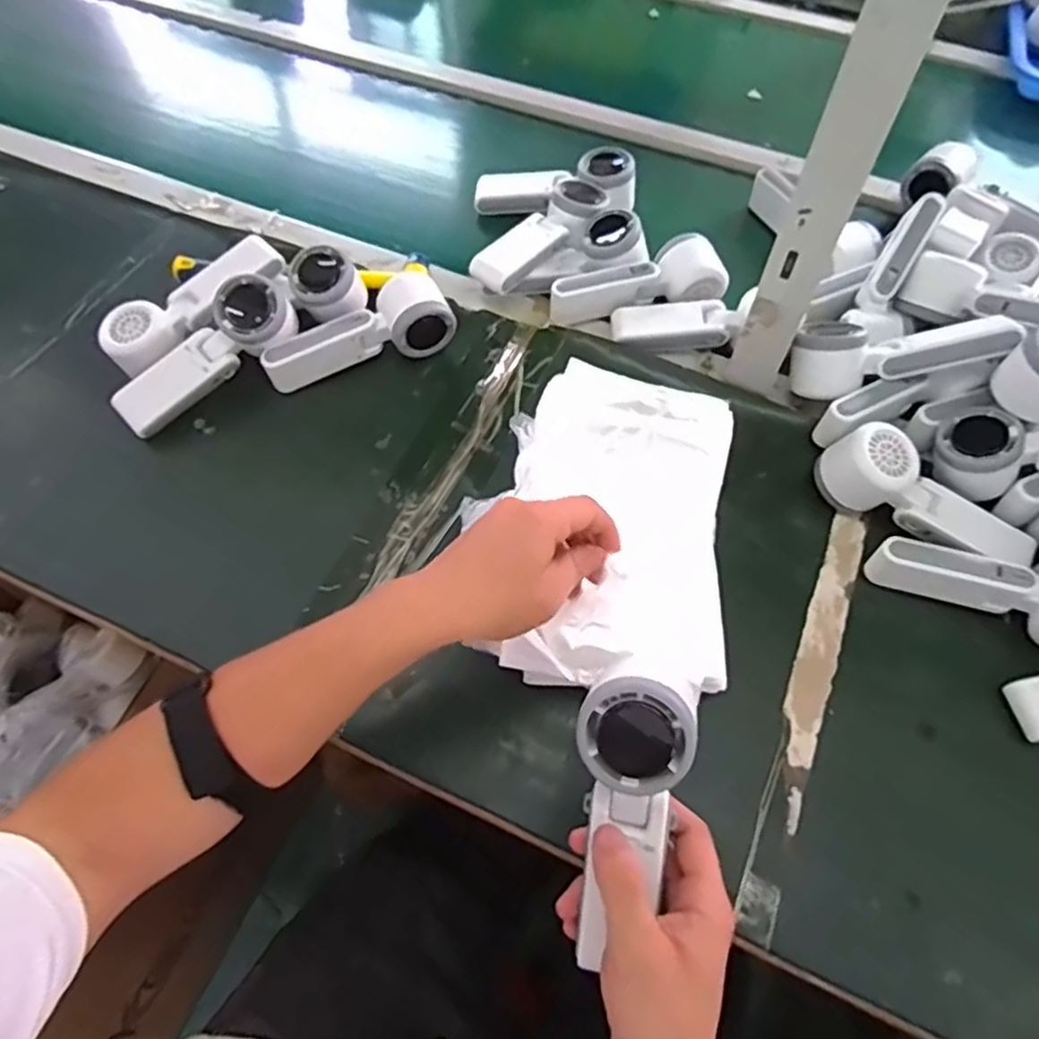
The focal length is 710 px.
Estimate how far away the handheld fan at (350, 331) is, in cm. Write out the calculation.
Endpoints: (276, 390), (443, 294)
Real size ≈ 17.0 cm
Size in the image = √((443 − 276)² + (390 − 294)²) = 193 px
Depth = focal length × real size ÷ size in the image = 710 × 17.0 ÷ 193 = 62.5 cm
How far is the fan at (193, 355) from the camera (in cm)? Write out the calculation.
Endpoints: (114, 410), (283, 288)
Real size ≈ 17.7 cm
Size in the image = √((283 − 114)² + (410 − 288)²) = 208 px
Depth = focal length × real size ÷ size in the image = 710 × 17.7 ÷ 208 = 60.4 cm
